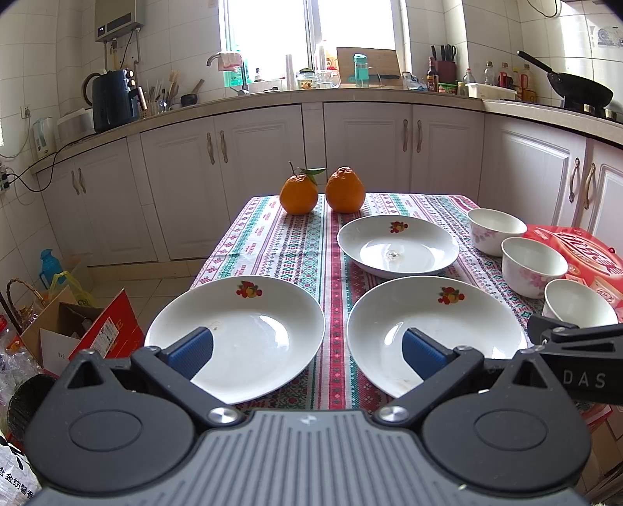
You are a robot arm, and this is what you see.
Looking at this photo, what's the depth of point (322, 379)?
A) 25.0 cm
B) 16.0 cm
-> A
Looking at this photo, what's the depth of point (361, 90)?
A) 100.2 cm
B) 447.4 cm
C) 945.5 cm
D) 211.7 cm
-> A
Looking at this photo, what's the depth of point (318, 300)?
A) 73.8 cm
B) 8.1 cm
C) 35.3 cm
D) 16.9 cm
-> C
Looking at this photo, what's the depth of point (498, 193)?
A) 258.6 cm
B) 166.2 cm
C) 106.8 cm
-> C
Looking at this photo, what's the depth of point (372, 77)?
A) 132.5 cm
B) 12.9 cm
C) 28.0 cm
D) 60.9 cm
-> A
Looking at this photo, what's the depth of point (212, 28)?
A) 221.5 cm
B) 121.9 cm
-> B
